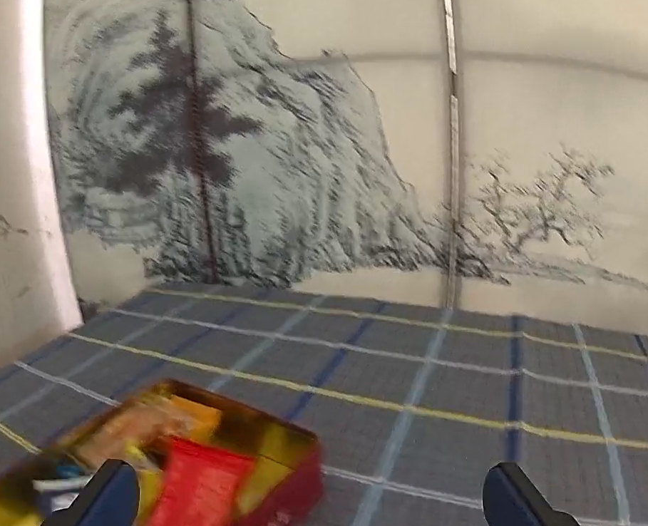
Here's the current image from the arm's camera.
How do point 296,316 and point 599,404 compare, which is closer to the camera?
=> point 599,404
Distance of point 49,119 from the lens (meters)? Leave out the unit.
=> 0.958
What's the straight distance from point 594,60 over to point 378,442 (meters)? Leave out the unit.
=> 0.701
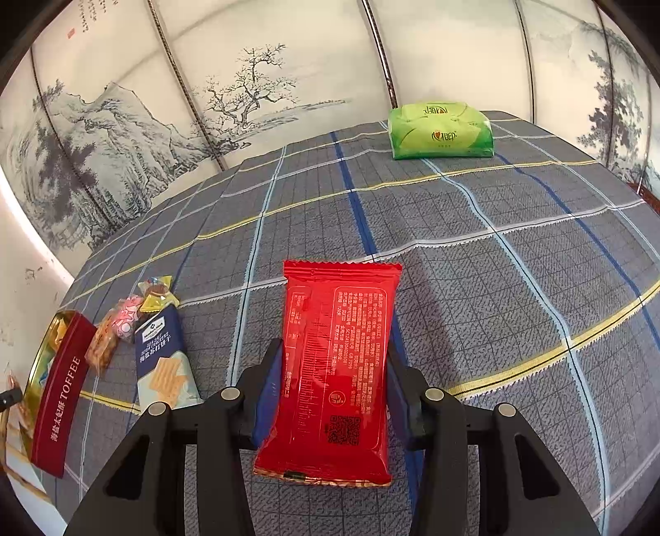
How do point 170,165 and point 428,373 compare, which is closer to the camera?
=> point 428,373
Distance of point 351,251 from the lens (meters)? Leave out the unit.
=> 0.198
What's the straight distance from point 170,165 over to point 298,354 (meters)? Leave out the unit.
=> 0.752
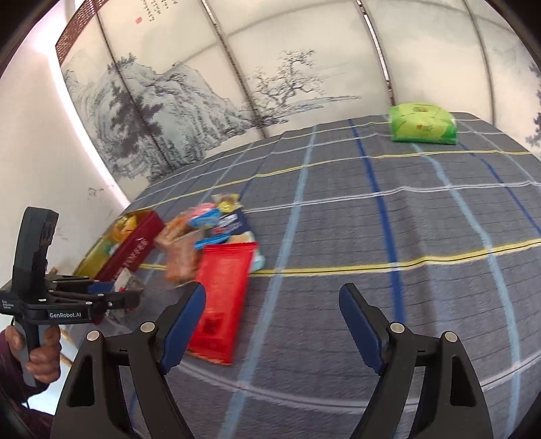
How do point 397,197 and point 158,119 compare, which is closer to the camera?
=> point 397,197
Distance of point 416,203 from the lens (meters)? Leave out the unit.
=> 0.187
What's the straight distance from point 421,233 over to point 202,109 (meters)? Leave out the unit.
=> 0.840
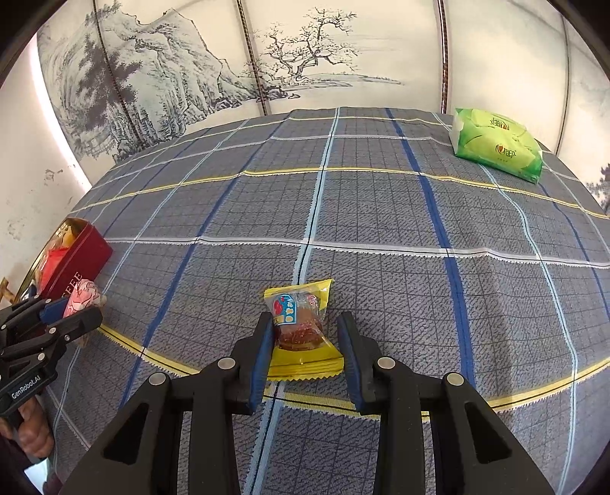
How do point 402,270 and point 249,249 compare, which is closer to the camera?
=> point 402,270
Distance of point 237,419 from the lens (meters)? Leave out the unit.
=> 0.100
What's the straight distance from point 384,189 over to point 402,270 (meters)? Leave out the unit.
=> 0.095
